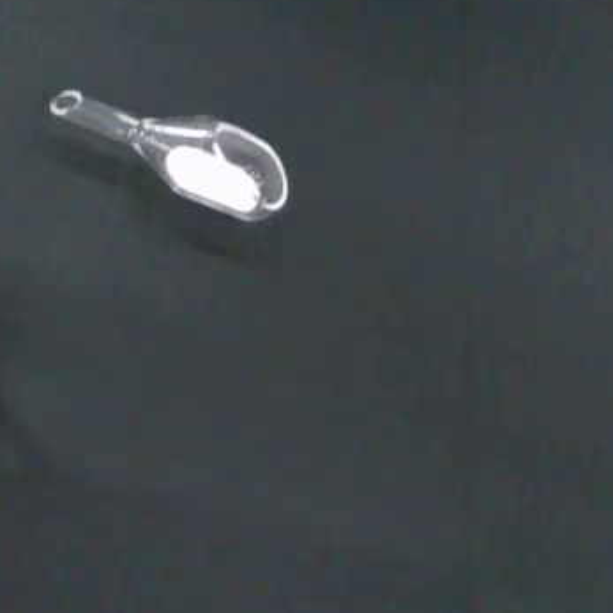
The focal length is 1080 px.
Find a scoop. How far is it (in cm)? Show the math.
Position in the image: (207, 159)
Edge pixels: (56, 96), (287, 194)
Size in pixels = √((287 − 56)² + (194 − 96)²) = 251 px
Physical size ≈ 10.6 cm
Depth = focal length × physical size / size in pixels = 1080 × 10.6 / 251 = 45.6 cm
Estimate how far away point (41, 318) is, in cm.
40.0
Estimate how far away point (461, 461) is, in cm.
47.6
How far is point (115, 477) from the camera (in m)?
0.389
